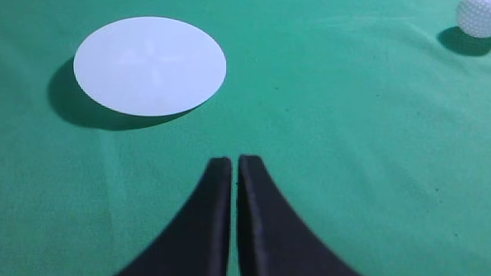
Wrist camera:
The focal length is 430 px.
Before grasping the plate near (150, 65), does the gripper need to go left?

Yes.

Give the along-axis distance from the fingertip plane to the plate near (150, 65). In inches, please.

8.9 in more.

